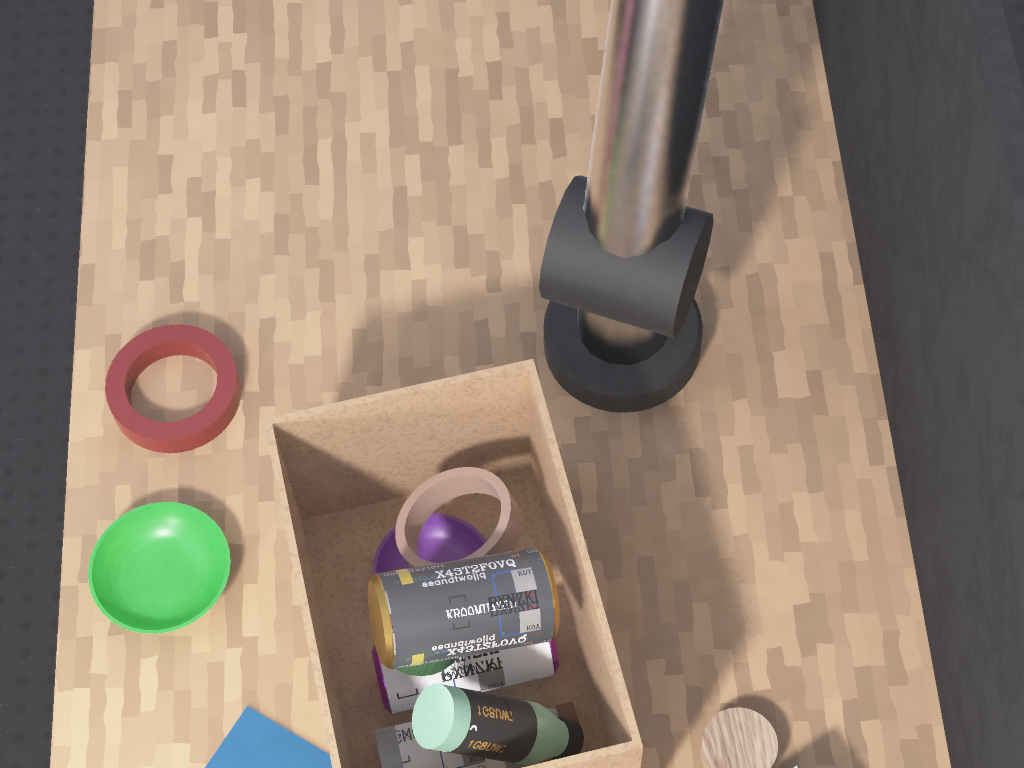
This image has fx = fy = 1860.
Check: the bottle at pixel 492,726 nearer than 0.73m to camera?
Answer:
nope
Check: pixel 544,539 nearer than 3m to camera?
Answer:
yep
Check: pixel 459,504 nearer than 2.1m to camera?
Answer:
yep
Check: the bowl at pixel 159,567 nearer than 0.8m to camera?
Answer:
nope
